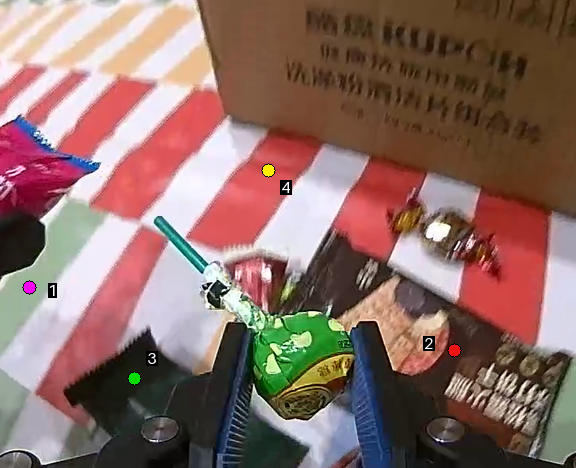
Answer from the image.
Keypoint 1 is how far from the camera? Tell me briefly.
The depth of keypoint 1 is 253 mm.
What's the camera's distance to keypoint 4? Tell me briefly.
In camera coordinates, keypoint 4 has a depth of 282 mm.
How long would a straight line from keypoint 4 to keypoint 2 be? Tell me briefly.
The distance separating keypoint 4 and keypoint 2 is roughly 149 mm.
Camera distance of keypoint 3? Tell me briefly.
The camera is separated from keypoint 3 by 198 mm.
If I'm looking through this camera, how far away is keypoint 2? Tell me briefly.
Keypoint 2 has a depth from the camera of 183 mm.
